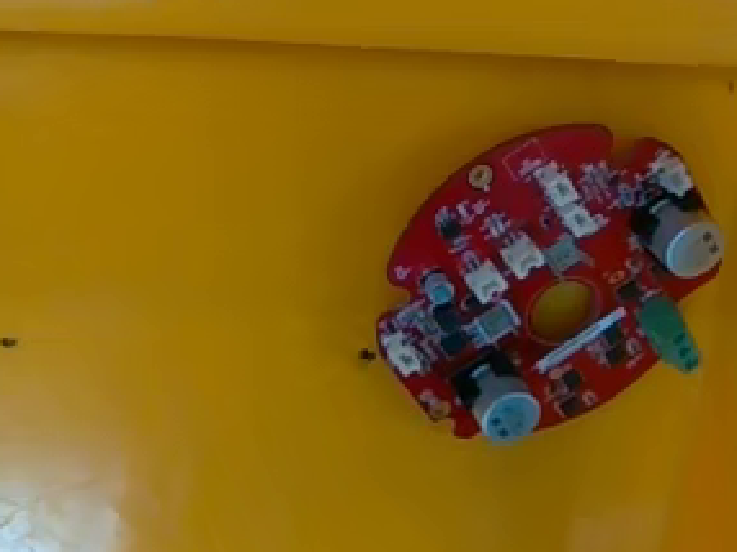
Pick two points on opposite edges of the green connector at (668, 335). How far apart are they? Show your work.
True size ≈ 2.2 cm
Opposite edges: (649, 297), (687, 373)
Apparent size = √((687 - 649)² + (373 - 297)²) = 85 px
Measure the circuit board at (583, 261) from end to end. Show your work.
True size ≈ 8.8 cm
Opposite edges: (381, 344), (707, 211)
Apparent size = √((707 - 381)² + (344 - 211)²) = 352 px
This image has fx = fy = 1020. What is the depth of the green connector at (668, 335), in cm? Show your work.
Distance = focal length · true size / apparent size = 1020 · 2.2 / 85 = 26.4 cm
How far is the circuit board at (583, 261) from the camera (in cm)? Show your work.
Distance = focal length · true size / apparent size = 1020 · 8.8 / 352 = 25.5 cm
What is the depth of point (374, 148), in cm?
25.6
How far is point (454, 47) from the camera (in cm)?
18.5
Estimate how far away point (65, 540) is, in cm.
28.5
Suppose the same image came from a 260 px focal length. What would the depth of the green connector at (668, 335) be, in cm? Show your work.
Distance = focal length · true size / apparent size = 260 · 2.2 / 85 = 6.7 cm
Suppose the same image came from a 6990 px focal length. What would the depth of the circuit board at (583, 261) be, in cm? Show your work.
Distance = focal length · true size / apparent size = 6990 · 8.8 / 352 = 174.8 cm
